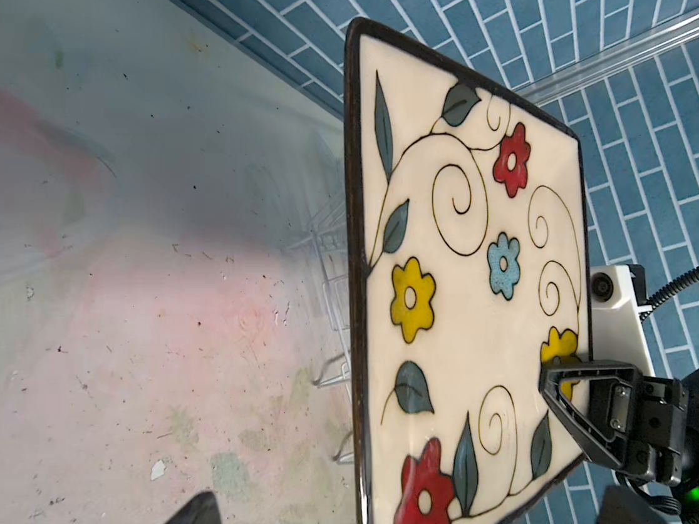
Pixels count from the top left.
Prompt: Work out how far the surface at x=52, y=456 is from the camera's viewpoint.
Response: 27.2cm

Prompt: Estimate depth: the surface at x=664, y=479.
Response: 22.6cm

Prompt: Tell me by how much the surface at x=235, y=252 is farther from the camera than the surface at x=400, y=244.
Response: 26.5cm

Prompt: How far away does the surface at x=133, y=442 sit from the point where this was shot?
Response: 31.1cm

Prompt: Which one is closer to the lens, the surface at x=193, y=487 or the surface at x=644, y=510, in this image?
Response: The surface at x=644, y=510

Prompt: What is the true 3D distance from the surface at x=133, y=442 to the surface at x=235, y=252?
Response: 17.8cm

